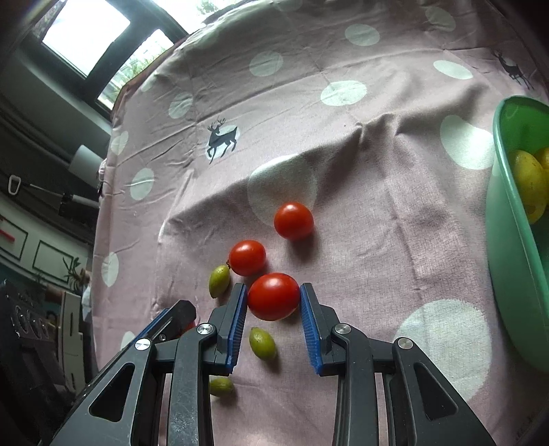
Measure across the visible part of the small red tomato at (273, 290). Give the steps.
Physical size ≈ 2.9 cm
Endpoints: (273, 272), (273, 320)
Apparent size = 320 - 272 = 48 px
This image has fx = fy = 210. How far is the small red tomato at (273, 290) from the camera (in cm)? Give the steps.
Depth = focal length · physical size / apparent size = 210 · 2.9 / 48 = 12.7 cm
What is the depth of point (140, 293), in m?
0.271
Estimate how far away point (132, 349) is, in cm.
5.9
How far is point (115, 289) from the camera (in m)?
0.308
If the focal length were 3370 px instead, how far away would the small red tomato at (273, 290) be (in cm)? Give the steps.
Depth = focal length · physical size / apparent size = 3370 · 2.9 / 48 = 203.6 cm
